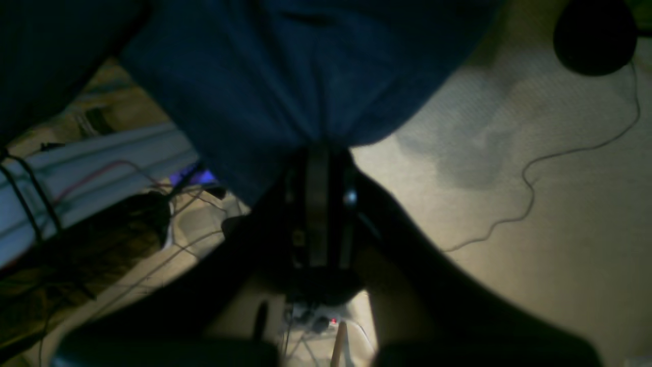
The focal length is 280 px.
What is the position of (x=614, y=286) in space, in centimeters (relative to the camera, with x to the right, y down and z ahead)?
(91.9, 32.8, 87.5)

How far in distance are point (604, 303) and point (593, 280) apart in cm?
10.4

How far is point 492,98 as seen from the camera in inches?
29.86

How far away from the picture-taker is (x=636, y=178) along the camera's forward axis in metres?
0.752

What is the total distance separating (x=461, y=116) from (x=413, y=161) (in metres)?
0.183

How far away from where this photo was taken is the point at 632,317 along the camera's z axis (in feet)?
2.949

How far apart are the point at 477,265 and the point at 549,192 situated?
31.8cm

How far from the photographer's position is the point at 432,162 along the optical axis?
2.780 ft

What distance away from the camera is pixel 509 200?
0.846 metres

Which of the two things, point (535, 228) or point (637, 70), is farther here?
point (535, 228)

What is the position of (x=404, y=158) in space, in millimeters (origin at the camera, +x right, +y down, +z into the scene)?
(239, -79, 858)

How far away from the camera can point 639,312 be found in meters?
0.888

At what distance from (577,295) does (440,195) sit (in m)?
0.579

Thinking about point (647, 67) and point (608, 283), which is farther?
point (608, 283)

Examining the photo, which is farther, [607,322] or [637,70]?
[607,322]

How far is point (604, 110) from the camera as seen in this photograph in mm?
718

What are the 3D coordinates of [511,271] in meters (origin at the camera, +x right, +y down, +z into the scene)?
(0.618, 0.292, 0.929)

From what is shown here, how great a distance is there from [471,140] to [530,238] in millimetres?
376

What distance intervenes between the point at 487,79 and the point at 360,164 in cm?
41.6

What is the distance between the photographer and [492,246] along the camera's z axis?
0.907 m

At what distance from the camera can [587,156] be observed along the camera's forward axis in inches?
30.07
